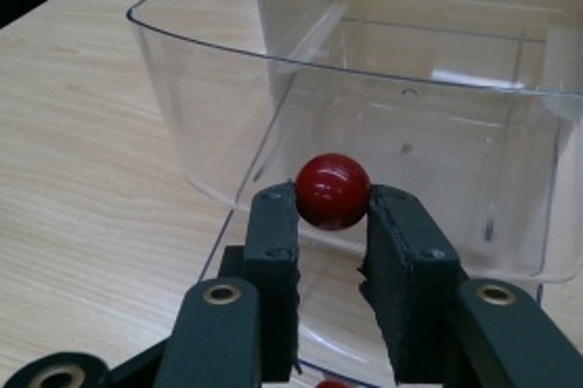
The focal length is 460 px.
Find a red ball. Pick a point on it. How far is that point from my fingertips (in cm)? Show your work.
Where the fingertips would meet: pixel (330, 221), depth ~ 11.2 cm
Red ball: pixel (330, 179), depth ~ 10.8 cm
Ahead = object depth - fingertip depth = 10.8 - 11.2 = -0.4 cm
Right of the fingertips ~ 0.0 cm
Down from the fingertips ~ -1.0 cm
Straight-line distance = sqrt(ahead**2 + right**2 + down**2) = sqrt((-0.4)**2 + 0.0**2 + (-1.0)**2) = 1.1 cm
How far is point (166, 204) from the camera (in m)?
0.296
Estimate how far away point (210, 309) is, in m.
0.067
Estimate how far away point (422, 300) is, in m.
0.076
